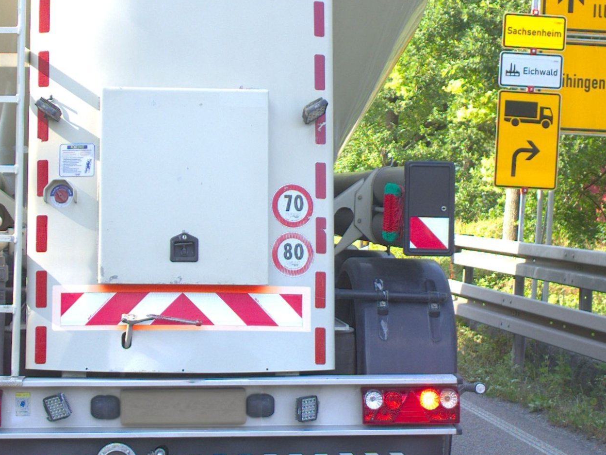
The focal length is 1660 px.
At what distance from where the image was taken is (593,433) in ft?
35.4

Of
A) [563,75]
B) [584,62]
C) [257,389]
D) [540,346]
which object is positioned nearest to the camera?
[257,389]

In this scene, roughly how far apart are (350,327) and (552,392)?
13.0 feet

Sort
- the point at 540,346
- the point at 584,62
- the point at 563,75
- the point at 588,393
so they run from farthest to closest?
the point at 584,62, the point at 563,75, the point at 540,346, the point at 588,393

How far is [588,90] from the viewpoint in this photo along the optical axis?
58.2ft

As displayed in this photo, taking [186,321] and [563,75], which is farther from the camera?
[563,75]

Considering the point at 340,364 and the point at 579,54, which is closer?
the point at 340,364

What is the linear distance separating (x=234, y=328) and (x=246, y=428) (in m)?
0.44

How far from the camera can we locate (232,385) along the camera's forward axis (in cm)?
920

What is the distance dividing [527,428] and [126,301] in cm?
495

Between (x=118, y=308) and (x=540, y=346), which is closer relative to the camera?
(x=118, y=308)

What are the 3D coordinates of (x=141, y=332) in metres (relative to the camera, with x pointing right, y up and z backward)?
(-0.69, -0.45, -7.13)

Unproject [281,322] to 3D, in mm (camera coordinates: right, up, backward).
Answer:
(-94, -407, -7150)

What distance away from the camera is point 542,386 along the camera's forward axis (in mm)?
12680

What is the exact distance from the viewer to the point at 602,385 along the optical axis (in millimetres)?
12401

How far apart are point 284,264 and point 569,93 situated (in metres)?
8.72

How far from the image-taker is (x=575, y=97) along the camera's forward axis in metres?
15.4

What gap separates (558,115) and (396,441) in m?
8.69

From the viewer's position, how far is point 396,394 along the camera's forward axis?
7.20 m

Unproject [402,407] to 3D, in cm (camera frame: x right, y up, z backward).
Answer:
(43, -77, -722)

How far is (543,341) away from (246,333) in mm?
6228

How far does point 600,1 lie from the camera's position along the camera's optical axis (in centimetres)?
1773

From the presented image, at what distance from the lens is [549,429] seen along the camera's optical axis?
11384 mm
